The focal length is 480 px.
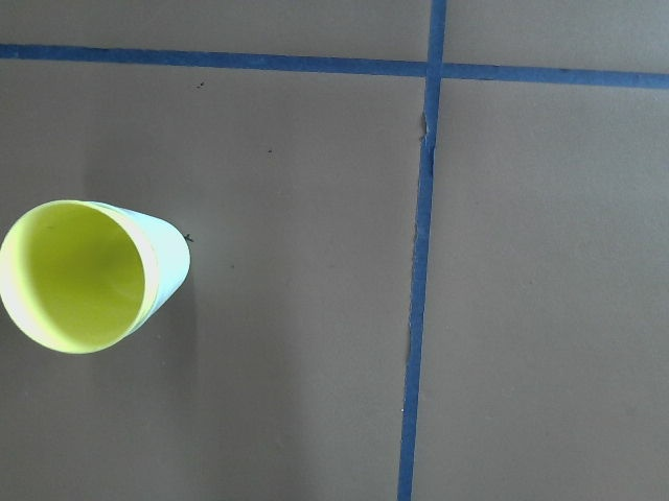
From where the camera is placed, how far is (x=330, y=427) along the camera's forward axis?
0.353 m

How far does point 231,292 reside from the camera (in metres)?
0.344

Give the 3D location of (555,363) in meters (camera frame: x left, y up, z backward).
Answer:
(-0.158, -0.083, -0.347)

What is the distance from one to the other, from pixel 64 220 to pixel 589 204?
0.335 m

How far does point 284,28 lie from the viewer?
12.89 inches

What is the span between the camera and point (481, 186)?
0.336 metres

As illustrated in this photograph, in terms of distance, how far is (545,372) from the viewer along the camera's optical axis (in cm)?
34.8

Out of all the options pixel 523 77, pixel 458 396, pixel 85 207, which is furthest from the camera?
pixel 458 396

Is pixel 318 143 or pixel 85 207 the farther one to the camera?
pixel 318 143

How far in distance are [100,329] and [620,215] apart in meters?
0.345

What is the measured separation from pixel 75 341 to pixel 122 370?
0.341 ft

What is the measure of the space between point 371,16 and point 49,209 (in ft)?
0.763

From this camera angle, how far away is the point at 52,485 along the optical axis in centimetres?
35.9

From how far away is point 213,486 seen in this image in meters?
0.358

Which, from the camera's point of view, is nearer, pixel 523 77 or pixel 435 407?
pixel 523 77

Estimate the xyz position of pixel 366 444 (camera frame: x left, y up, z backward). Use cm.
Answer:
(-2.2, -14.3, -35.4)

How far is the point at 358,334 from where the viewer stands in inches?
13.64

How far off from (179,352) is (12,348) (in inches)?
4.80

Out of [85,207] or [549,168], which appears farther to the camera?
[549,168]

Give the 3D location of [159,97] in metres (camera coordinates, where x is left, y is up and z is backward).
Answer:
(0.121, 0.104, -0.332)

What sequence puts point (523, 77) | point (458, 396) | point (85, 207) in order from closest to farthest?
1. point (85, 207)
2. point (523, 77)
3. point (458, 396)

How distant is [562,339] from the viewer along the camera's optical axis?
346 millimetres

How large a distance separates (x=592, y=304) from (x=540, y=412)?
8.7cm
